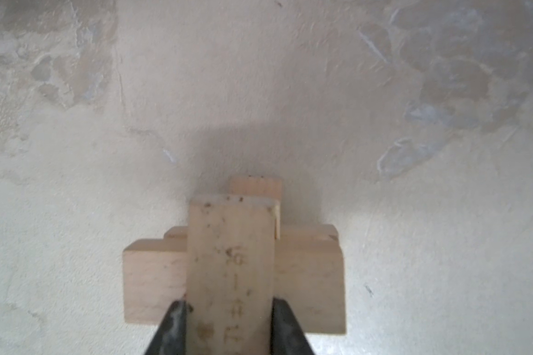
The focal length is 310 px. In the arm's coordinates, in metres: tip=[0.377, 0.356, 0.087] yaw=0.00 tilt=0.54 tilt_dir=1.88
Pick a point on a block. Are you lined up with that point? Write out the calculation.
Block: pixel (232, 223)
Spot straight below the gripper: (225, 323)
Gap right in the picture ≈ 0.003 m
Gap up in the picture ≈ 0.029 m
Picture right, in the arm's axes = (cos(yaw), sin(yaw)) = (cos(0.00), sin(0.00)) = (1.000, 0.000)
Picture up, in the arm's axes = (-sin(yaw), cos(yaw)) = (0.000, 1.000)
Move = gap right × picture right + gap up × picture up = 0.003 × (1.000, 0.000) + 0.029 × (0.000, 1.000) = (0.003, 0.029) m
Target = tip + move = (0.377, 0.356) + (0.003, 0.029) = (0.380, 0.385) m
Distance to move = √(0.003² + 0.029²) = 0.029 m
Lined up (within 0.02 m)? 0.029 ≥ 0.02, so no
